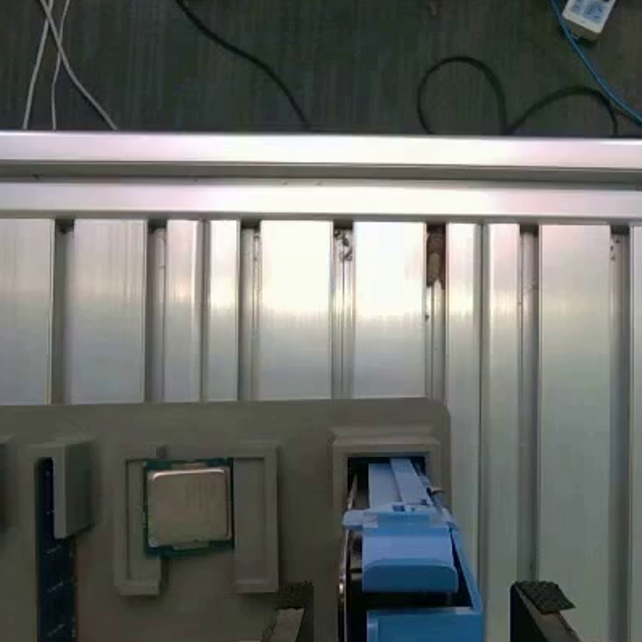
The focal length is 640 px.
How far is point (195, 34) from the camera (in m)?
1.123
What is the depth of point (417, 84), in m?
1.126
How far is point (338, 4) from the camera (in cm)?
112.5
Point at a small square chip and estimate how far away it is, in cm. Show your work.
Position in the image: (187, 494)
Edge pixels: (145, 507), (230, 507)
Span in the image = 230 - 145 = 85 px
True span ≈ 3.3 cm
Depth = focal length · true span / span in the image = 640 · 3.3 / 85 = 24.8 cm
